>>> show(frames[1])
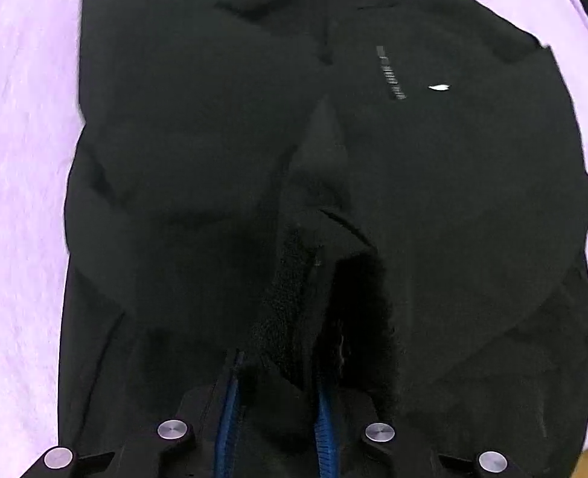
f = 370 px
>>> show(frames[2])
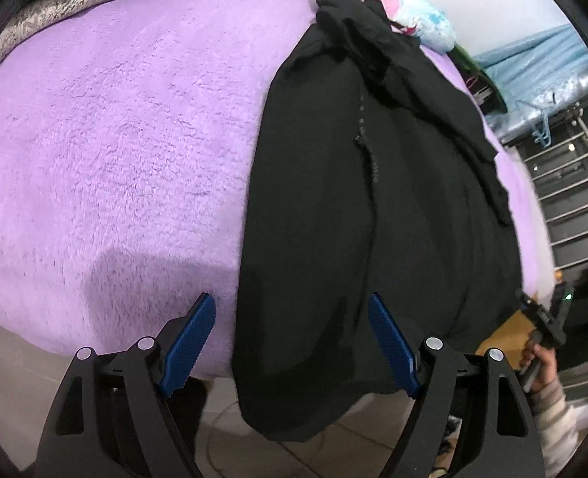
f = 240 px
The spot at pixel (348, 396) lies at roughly 13.0 centimeters from the camera.
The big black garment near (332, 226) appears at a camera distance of 13.0 centimeters.
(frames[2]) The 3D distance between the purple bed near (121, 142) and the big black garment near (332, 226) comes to 12.4 centimeters.
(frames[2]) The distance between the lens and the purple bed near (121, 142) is 8.7 centimeters.
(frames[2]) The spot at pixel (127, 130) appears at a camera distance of 8.9 centimeters.
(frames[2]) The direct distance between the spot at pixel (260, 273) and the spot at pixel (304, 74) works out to 14.4 centimeters.
